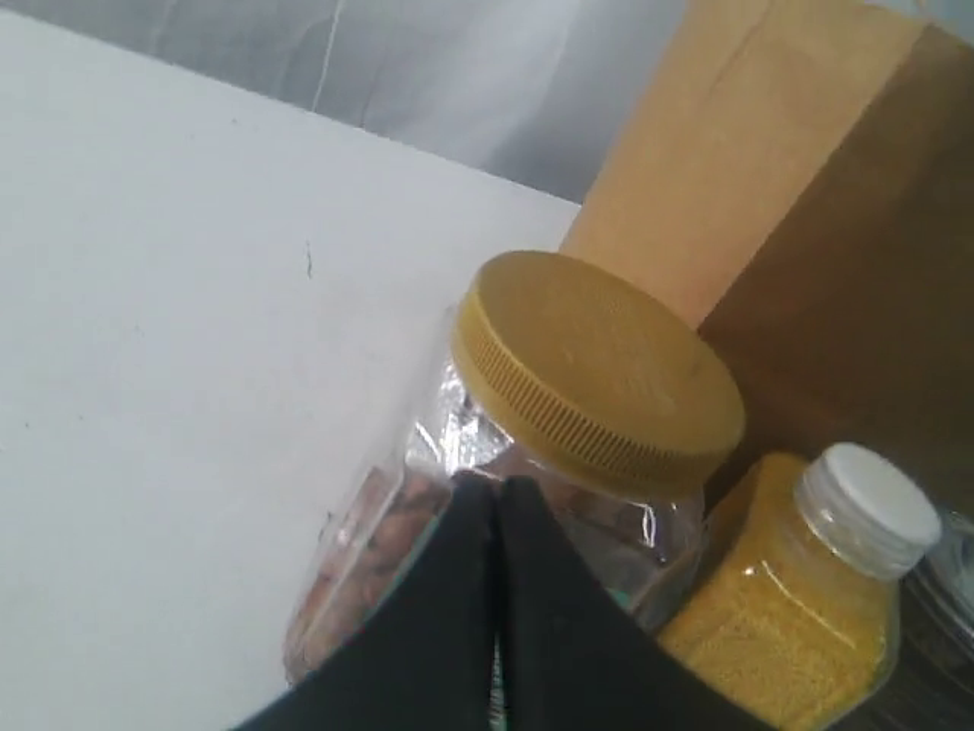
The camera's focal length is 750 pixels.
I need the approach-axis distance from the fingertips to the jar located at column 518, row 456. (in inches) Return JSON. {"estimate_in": 2.8}
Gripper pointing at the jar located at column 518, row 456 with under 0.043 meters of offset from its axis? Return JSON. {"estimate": true}
